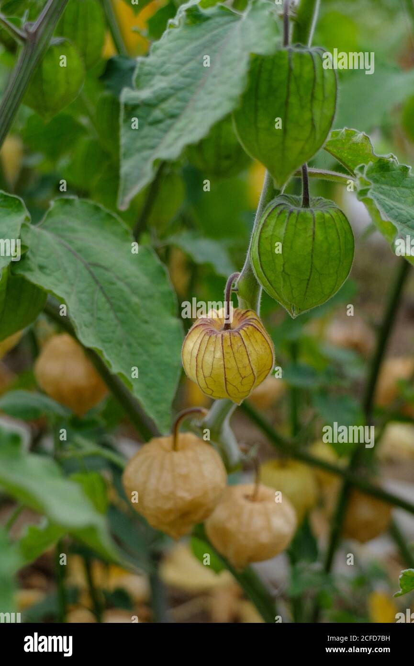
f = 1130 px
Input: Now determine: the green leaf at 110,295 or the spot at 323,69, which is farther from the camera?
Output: The green leaf at 110,295
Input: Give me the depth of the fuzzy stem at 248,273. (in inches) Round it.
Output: Roughly 15 inches
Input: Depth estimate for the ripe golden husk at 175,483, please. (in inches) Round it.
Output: Roughly 16 inches
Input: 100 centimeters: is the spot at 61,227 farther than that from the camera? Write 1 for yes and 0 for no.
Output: 0
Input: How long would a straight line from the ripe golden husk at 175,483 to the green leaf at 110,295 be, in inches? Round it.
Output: Roughly 3 inches
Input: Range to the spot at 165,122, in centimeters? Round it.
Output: Roughly 32 centimeters
